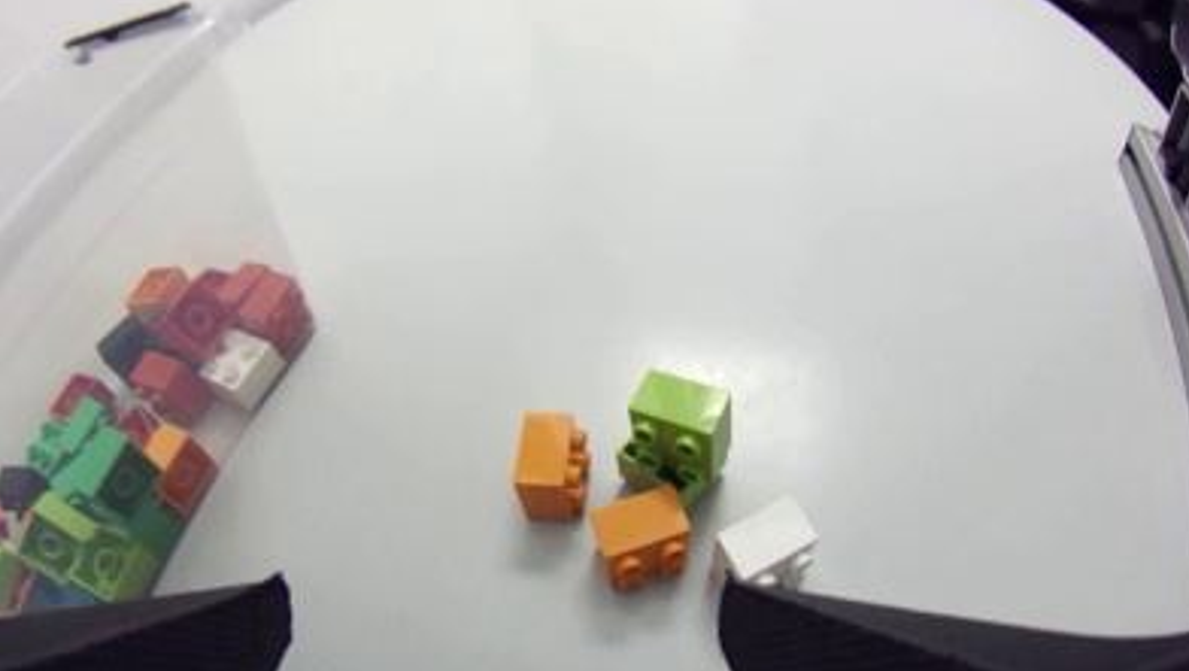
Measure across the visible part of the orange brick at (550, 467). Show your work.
Actual span ≈ 4.4 cm
Endpoints: (550, 411), (550, 523)
Span in the image = 523 − 411 = 112 px
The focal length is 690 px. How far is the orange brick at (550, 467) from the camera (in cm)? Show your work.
Distance from the camera = focal length × actual span ÷ span in the image = 690 × 4.4 ÷ 112 = 27.1 cm
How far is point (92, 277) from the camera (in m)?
0.217
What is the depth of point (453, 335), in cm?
33.9
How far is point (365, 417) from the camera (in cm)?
32.2
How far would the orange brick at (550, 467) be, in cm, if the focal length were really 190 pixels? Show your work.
Distance from the camera = focal length × actual span ÷ span in the image = 190 × 4.4 ÷ 112 = 7.5 cm
